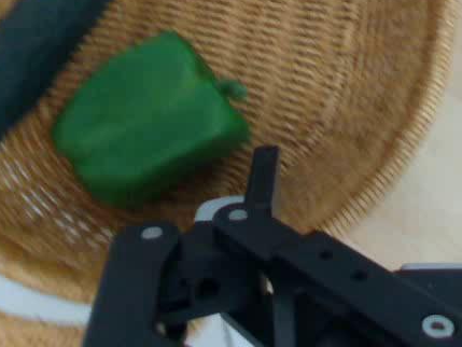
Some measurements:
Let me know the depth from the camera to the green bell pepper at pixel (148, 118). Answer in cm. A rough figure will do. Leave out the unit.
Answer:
29
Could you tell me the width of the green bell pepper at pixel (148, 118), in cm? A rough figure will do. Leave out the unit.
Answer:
8
